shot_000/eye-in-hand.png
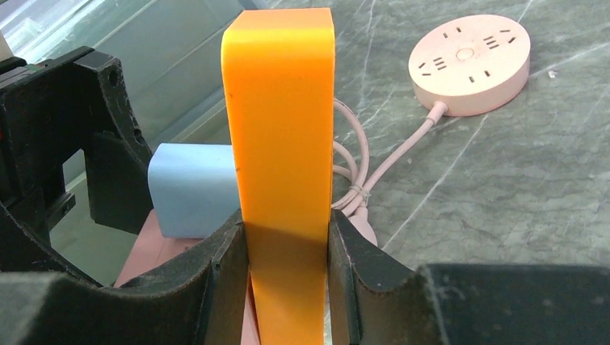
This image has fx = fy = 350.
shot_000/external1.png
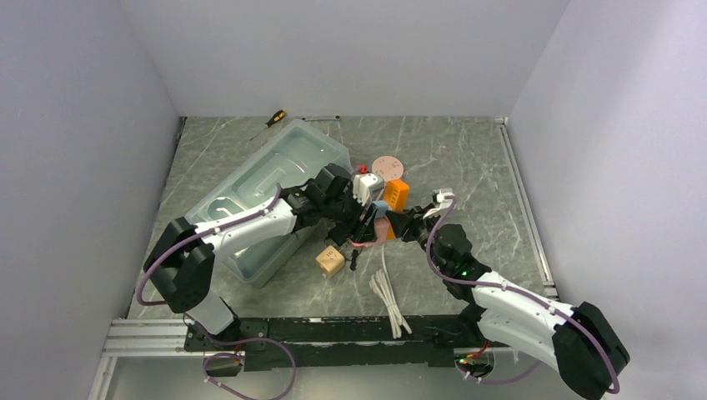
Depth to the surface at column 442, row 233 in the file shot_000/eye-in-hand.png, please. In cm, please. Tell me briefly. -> Roughly 26.9 cm from the viewpoint.
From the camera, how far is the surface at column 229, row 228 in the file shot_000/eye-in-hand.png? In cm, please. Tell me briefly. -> Somewhere near 12.5 cm.
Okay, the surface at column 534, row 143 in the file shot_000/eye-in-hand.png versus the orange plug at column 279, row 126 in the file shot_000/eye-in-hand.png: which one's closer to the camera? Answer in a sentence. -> It looks like the orange plug at column 279, row 126 in the file shot_000/eye-in-hand.png is nearer.
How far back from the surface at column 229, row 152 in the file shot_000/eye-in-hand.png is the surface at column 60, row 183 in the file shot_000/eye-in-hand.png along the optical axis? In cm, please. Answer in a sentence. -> The gap is 3.8 cm.
